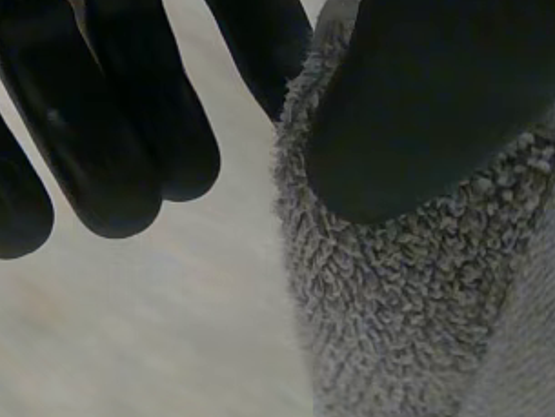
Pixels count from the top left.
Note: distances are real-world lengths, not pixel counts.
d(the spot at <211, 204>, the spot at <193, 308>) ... 0.092 metres
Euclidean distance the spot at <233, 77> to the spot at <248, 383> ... 0.272 metres
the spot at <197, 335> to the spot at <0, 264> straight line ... 0.177 metres
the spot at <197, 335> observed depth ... 0.596 metres
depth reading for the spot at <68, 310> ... 0.584 metres
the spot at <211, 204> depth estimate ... 0.623 metres
